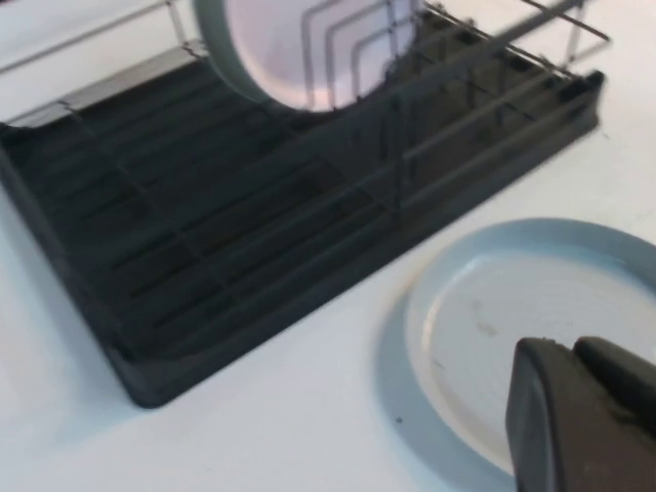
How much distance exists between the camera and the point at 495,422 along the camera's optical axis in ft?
1.108

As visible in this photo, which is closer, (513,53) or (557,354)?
(557,354)

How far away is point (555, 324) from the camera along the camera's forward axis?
1.216 feet

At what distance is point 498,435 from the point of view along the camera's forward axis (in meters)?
0.332

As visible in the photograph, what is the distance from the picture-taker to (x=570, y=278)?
15.34 inches

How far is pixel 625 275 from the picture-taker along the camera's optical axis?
0.383 metres

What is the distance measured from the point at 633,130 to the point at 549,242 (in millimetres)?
127

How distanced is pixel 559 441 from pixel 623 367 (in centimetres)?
2.6

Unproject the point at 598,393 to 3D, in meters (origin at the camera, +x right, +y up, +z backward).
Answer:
(0.040, -0.021, -0.095)

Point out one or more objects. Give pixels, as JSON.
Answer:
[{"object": "plate", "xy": [513, 319]}, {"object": "rack", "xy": [206, 236]}]

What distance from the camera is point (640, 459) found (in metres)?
0.079

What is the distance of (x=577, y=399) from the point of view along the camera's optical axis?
9.3cm

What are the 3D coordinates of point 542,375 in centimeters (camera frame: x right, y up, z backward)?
(3.4, -2.0, -10.0)

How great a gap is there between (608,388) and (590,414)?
11 millimetres

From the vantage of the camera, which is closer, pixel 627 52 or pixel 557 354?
pixel 557 354

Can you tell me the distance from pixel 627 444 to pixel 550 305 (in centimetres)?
31.2

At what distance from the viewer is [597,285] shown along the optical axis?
0.382m
